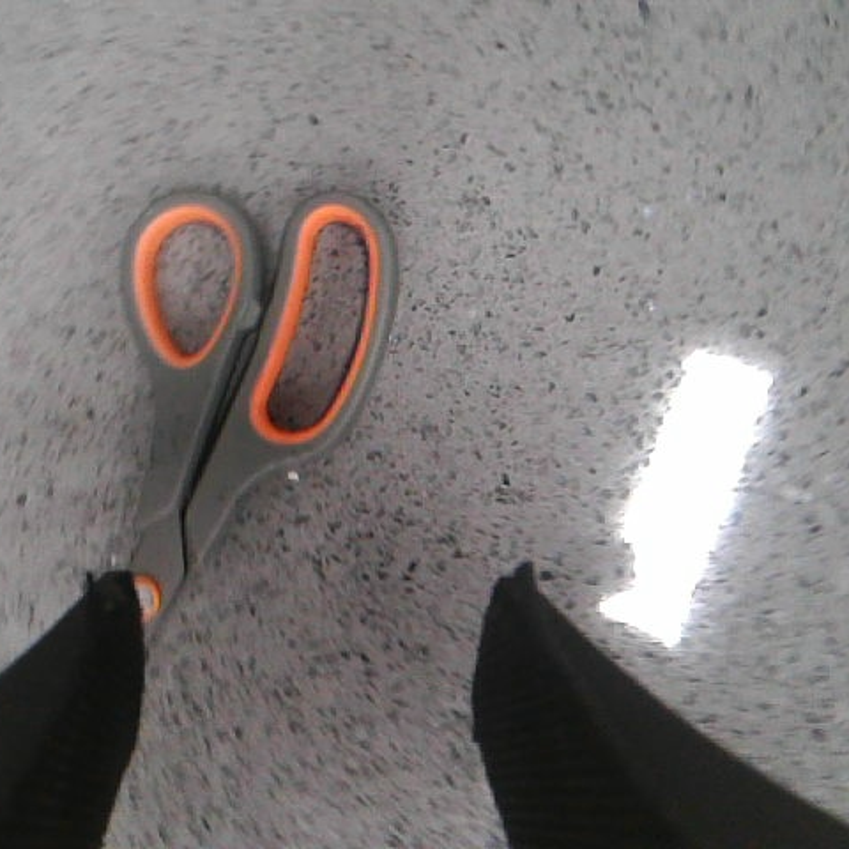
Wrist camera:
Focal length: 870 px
Q: Which side edge, right or left, could the handle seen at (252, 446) reach with the shorter sideways trip?
A: Left.
Q: If the wrist turned the camera toward the handle, would it be turning right or left?
A: Left.
